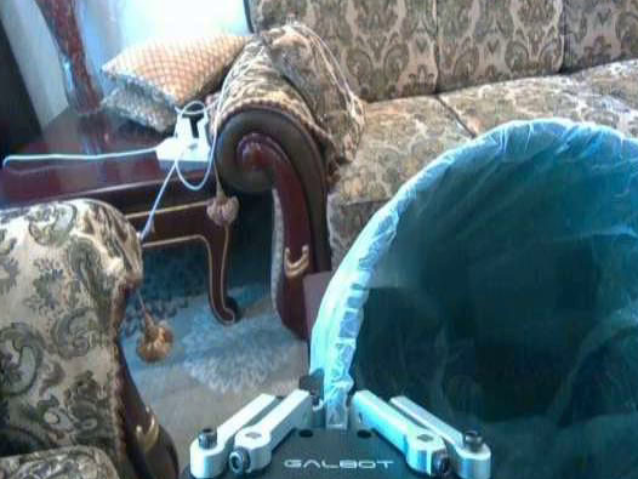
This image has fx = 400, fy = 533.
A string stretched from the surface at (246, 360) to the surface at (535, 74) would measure 4.8 feet.
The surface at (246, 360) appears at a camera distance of 4.5 feet.
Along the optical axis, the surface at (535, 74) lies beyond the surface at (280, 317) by 1.0 feet.
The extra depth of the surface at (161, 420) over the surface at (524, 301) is 3.2 feet.
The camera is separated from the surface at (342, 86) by 4.4 feet.
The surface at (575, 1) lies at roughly 5.4 feet from the camera.
